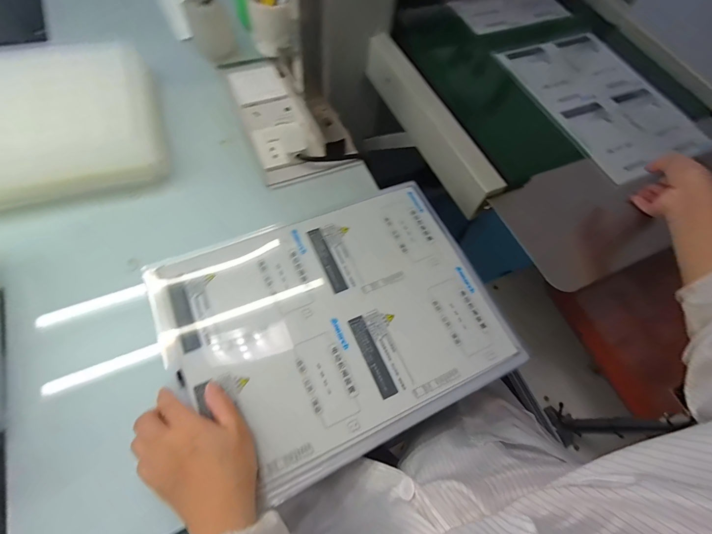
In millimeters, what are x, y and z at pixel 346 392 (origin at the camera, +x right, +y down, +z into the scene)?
(-11, 139, 370)

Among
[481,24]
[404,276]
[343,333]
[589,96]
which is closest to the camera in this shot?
[343,333]

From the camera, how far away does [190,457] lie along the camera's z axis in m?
0.296

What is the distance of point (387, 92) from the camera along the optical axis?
2.230 feet

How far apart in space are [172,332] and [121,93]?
37.2cm

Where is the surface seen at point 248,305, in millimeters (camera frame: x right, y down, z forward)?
(-128, 45, 399)

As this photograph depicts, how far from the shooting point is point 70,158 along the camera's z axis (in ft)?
1.404

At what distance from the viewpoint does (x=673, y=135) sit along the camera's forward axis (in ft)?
2.207

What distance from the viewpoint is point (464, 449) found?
0.367 meters

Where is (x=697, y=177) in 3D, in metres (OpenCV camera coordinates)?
(0.442, -0.116, 0.433)

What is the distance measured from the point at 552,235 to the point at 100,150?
0.747m

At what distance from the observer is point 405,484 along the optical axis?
1.092 ft

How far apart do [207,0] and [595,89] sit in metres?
0.762

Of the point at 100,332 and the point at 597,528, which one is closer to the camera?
the point at 597,528

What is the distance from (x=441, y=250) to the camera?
0.457 m

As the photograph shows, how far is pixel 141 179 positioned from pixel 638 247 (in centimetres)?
78.7

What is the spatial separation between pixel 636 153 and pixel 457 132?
0.353m

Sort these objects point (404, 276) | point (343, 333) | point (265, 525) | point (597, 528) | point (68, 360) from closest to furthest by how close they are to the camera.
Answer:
point (597, 528) < point (265, 525) < point (343, 333) < point (404, 276) < point (68, 360)

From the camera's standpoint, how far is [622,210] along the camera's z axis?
546 mm

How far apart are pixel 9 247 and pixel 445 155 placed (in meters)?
0.657

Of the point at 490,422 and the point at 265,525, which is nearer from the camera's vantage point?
the point at 265,525

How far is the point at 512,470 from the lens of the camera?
1.021 ft
